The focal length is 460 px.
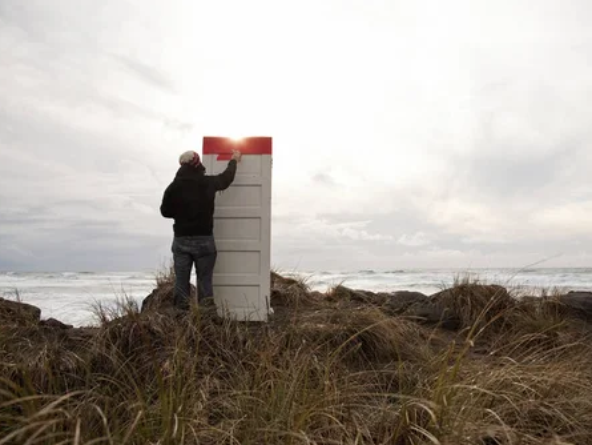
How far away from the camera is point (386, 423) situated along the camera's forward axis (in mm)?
2590

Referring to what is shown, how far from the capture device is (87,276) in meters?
27.5

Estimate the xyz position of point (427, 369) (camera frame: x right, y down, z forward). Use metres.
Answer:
(1.09, 1.22, 3.73)

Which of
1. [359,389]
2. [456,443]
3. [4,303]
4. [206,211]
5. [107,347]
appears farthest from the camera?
[4,303]

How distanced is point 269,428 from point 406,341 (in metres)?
3.44

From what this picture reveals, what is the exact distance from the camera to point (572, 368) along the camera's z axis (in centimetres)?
384

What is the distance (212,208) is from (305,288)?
2.59 m

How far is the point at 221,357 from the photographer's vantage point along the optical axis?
470 cm

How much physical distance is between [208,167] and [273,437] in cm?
474

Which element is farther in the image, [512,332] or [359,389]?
[512,332]

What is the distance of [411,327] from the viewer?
589cm

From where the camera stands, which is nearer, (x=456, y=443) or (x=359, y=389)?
(x=456, y=443)

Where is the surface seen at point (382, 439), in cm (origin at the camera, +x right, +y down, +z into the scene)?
(50, 124, 259)

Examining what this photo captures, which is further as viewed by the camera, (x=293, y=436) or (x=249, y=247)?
(x=249, y=247)

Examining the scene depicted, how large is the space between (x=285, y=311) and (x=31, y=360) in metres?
3.40

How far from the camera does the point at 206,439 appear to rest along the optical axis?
257cm

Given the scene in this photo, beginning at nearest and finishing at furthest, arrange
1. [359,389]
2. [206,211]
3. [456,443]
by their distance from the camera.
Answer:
1. [456,443]
2. [359,389]
3. [206,211]

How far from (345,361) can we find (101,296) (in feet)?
49.8

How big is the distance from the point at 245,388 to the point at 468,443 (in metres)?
1.62

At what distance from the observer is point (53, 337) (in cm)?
561

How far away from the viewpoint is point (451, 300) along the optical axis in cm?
741

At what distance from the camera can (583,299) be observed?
25.6ft

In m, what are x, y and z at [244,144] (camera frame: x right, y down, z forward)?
(-0.71, -1.08, 6.57)
